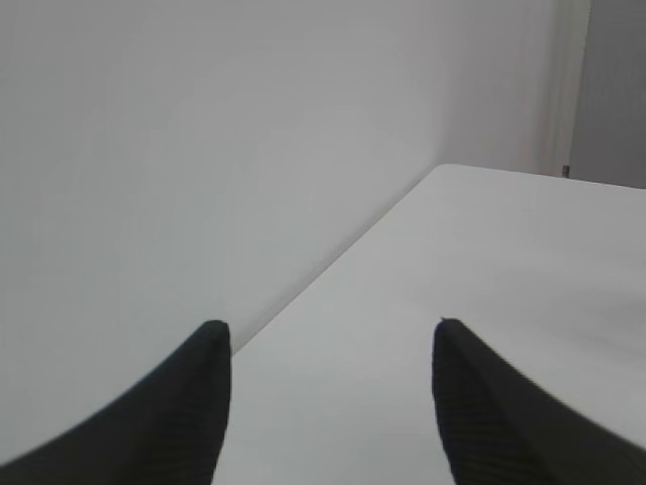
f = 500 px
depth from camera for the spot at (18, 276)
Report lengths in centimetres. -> 36.5 centimetres.
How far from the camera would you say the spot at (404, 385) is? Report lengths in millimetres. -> 506 millimetres.
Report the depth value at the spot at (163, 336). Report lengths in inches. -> 19.7 inches.
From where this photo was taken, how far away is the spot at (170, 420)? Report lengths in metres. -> 0.081 metres.
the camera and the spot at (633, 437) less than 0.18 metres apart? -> No.
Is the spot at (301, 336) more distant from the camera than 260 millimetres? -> Yes.
